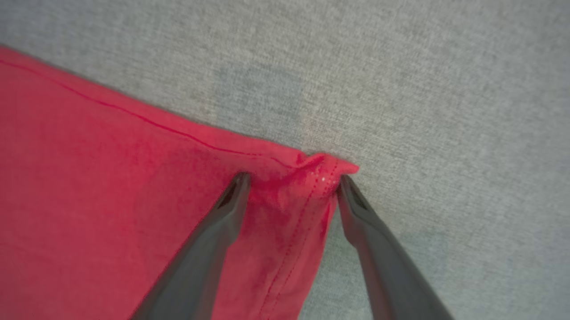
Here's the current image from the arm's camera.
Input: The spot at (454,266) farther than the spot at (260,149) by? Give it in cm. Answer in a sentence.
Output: The depth offset of the spot at (454,266) relative to the spot at (260,149) is 2.3 cm.
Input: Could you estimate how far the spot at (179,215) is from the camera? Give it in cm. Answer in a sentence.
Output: From the look of it, the spot at (179,215) is 9.9 cm from the camera.
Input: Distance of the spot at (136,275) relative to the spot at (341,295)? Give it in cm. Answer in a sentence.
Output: The 3D distance between the spot at (341,295) and the spot at (136,275) comes to 10.6 cm.
